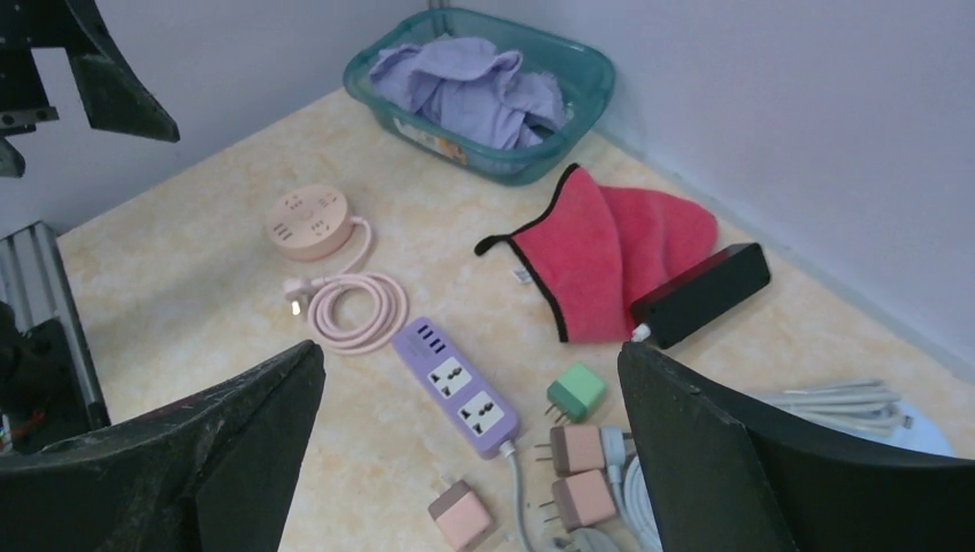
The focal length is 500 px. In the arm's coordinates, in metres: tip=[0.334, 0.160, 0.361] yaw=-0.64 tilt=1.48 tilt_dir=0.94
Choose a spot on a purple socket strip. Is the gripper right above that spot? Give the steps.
Purple socket strip: pixel (482, 416)
Spot straight below the gripper: (518, 532)
Error right in the image ≈ -0.029 m
Error up in the image ≈ 0.096 m
Image right, in the arm's axes = (cos(yaw), sin(yaw)) = (cos(-0.64), sin(-0.64)) = (0.802, -0.597)
Image up, in the arm's axes = (-sin(yaw), cos(yaw)) = (0.597, 0.802)
Move = error right * image right + error up * image up = -0.029 * (0.802, -0.597) + 0.096 * (0.597, 0.802) = (0.034, 0.094) m
New position = tip + move = (0.334, 0.160) + (0.034, 0.094) = (0.368, 0.254) m
Distance to move = sqrt(0.034^2 + 0.094^2) = 0.100 m
Lined up (within 0.02 m)? 0.100 >= 0.02, so no
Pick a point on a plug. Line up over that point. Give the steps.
Plug: pixel (577, 391)
Spot straight below the gripper: (518, 532)
Error right in the image ≈ 0.063 m
Error up in the image ≈ 0.118 m
Image right, in the arm's axes = (cos(yaw), sin(yaw)) = (cos(-0.64), sin(-0.64)) = (0.802, -0.597)
Image up, in the arm's axes = (-sin(yaw), cos(yaw)) = (0.597, 0.802)
Move = error right * image right + error up * image up = 0.063 * (0.802, -0.597) + 0.118 * (0.597, 0.802) = (0.121, 0.057) m
New position = tip + move = (0.334, 0.160) + (0.121, 0.057) = (0.455, 0.217) m
Distance to move = sqrt(0.121^2 + 0.057^2) = 0.134 m
Lined up before the move (within 0.02 m)? 0.134 >= 0.02, so no
